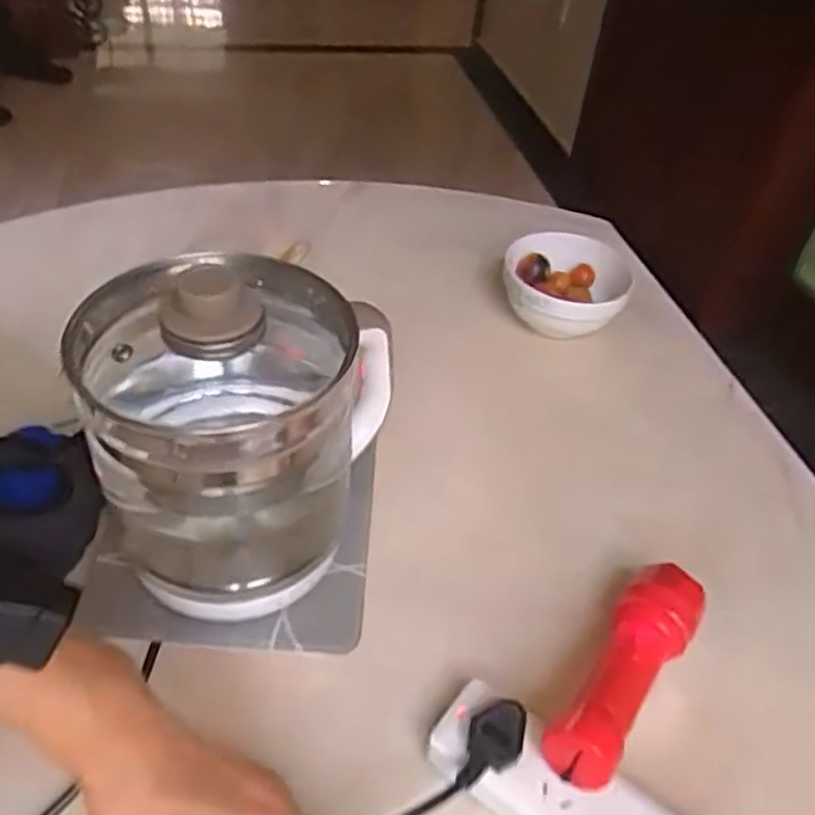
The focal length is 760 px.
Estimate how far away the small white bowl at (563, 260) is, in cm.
77.7
